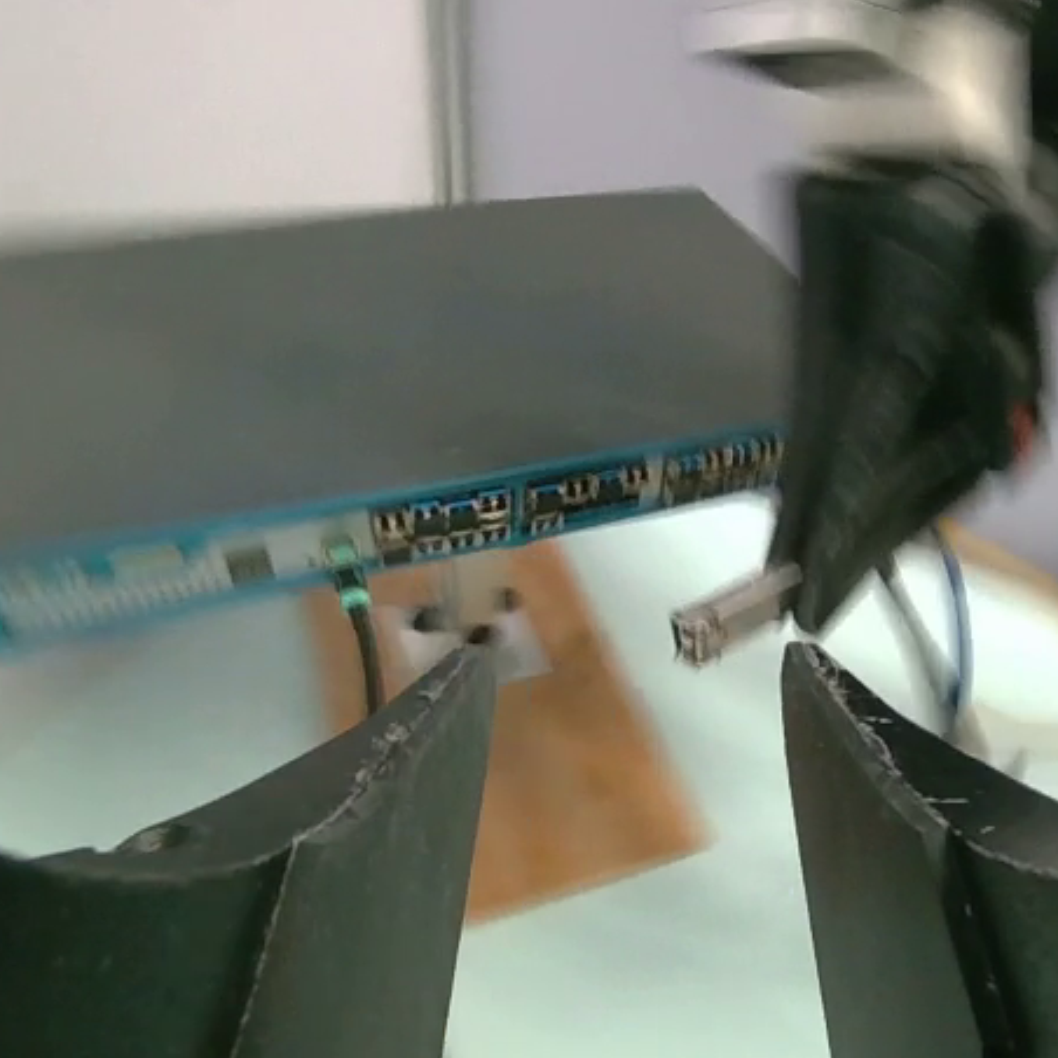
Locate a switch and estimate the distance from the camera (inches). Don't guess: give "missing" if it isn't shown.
(359, 345), 18.1 inches

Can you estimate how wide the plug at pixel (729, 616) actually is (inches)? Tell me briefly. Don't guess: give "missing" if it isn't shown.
0.6 inches

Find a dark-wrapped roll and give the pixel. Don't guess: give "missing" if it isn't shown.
missing

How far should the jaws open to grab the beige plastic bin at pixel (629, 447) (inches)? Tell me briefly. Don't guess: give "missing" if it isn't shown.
missing

